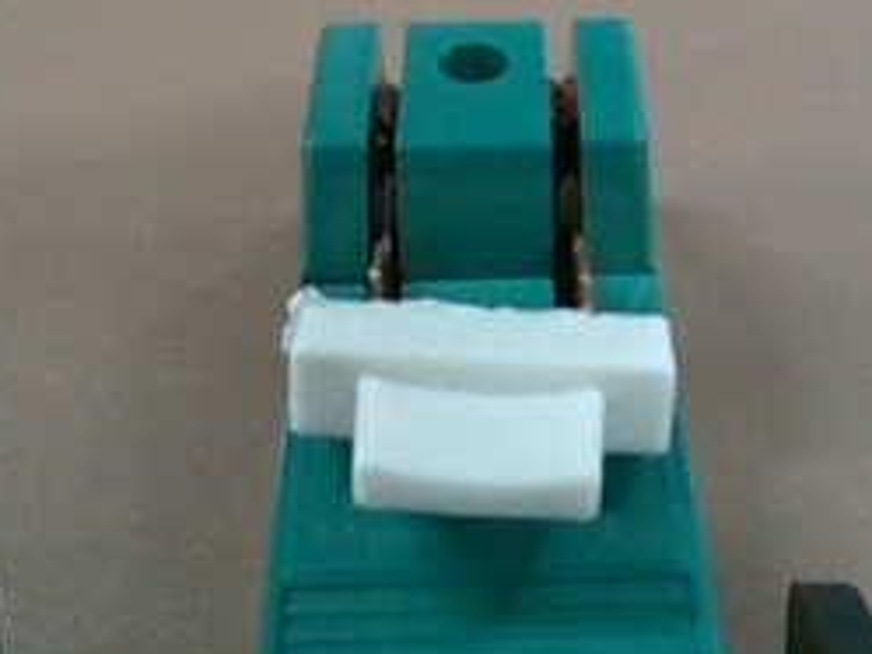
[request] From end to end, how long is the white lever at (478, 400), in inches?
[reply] 1.5 in or so.
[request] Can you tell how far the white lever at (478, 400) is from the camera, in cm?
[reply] Estimated at 12.7 cm.
